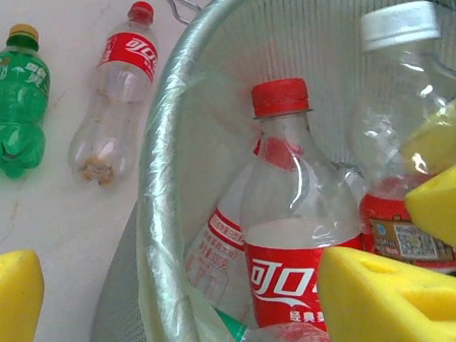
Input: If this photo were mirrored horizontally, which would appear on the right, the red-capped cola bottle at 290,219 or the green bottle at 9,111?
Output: the green bottle
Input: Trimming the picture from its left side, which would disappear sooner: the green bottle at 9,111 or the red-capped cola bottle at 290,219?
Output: the green bottle
